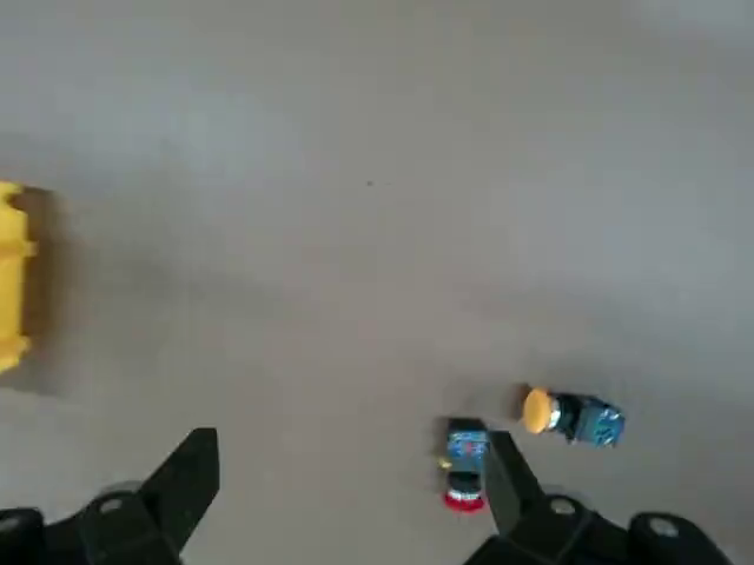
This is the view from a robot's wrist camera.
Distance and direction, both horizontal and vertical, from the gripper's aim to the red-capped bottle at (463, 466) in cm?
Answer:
8.0 cm to the right, 13.9 cm down
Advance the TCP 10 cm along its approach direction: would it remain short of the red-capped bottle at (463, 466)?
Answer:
yes
